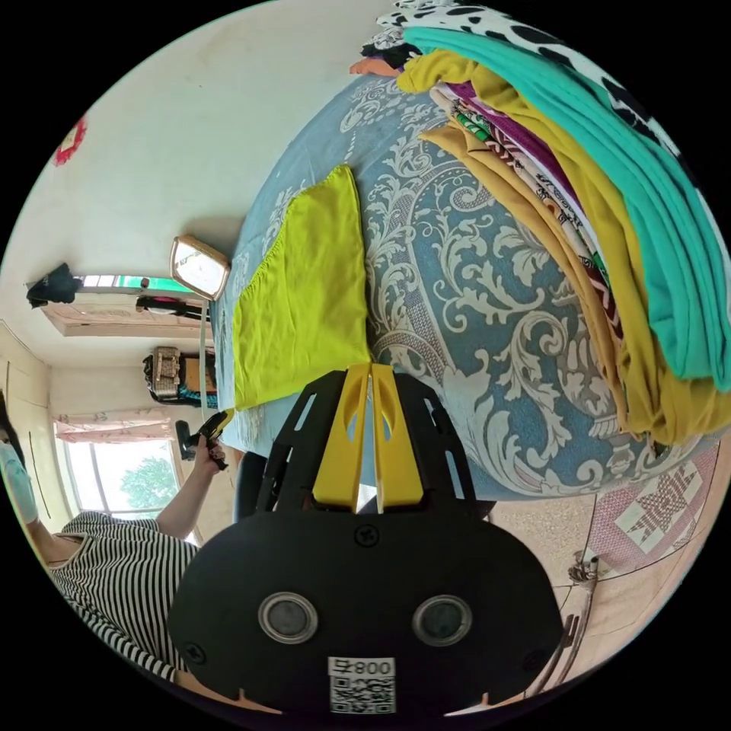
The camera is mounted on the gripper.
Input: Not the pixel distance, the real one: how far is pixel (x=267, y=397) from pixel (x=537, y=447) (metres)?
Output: ~0.475 m
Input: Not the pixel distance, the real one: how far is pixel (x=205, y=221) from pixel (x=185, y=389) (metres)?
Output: ~2.140 m
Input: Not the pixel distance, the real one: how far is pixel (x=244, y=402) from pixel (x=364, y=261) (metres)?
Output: ~0.550 m
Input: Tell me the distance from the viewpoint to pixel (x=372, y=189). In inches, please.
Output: ~8.9 in
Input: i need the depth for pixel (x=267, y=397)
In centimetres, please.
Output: ~44.4 cm
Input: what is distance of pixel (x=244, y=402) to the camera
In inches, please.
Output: ~22.8 in
